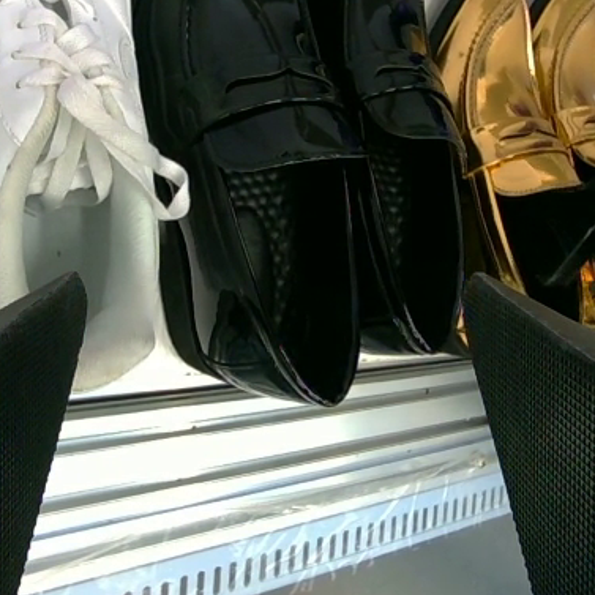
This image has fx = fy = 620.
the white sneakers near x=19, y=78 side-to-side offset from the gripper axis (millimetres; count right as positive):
-86
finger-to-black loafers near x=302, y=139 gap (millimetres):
151
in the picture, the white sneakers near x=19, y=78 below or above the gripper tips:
above
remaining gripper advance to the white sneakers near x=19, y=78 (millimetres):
90
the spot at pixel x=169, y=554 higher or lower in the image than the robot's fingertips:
lower
